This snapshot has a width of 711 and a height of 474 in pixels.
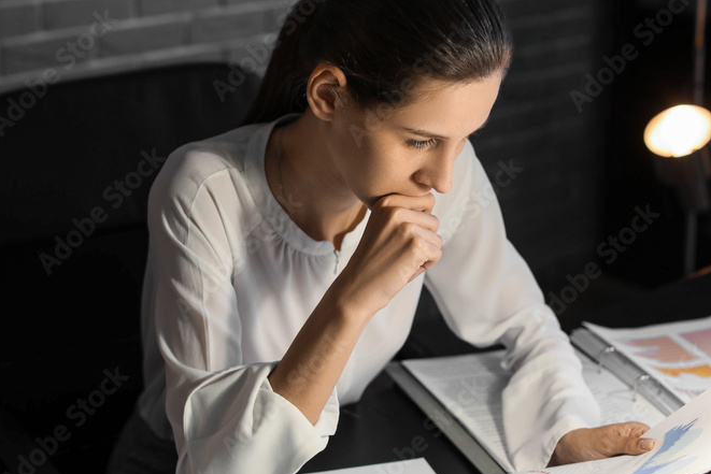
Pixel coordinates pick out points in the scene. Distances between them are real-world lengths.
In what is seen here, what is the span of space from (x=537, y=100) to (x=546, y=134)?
0.41ft

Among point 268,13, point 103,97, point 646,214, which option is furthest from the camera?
point 646,214

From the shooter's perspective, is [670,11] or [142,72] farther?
[670,11]

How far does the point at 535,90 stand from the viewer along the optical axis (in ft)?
10.3

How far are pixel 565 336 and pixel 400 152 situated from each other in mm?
382

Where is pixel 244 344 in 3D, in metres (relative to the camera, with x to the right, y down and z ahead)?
(-0.14, 0.14, 1.37)

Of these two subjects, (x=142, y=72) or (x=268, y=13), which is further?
(x=268, y=13)

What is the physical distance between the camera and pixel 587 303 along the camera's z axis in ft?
10.5

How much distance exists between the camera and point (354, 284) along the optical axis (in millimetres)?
1127

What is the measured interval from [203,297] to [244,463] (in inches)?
9.0

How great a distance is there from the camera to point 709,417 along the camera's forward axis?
995 millimetres

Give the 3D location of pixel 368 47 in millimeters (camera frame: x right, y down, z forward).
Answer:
(14, -207, 1160)

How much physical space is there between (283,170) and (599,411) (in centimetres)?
49

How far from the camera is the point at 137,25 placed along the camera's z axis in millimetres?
2428

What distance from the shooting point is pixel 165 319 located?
1.20 meters

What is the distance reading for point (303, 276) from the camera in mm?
1365

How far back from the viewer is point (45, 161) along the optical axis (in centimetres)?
143

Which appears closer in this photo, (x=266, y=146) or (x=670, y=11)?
(x=266, y=146)

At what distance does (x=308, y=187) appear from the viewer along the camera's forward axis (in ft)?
4.43

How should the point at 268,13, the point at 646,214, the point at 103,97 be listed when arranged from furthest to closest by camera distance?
the point at 646,214 > the point at 268,13 > the point at 103,97

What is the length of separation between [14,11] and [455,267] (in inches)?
50.6

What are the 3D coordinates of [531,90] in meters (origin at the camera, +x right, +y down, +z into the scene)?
(0.52, -0.43, 3.14)

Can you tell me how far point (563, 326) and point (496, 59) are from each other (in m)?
0.47
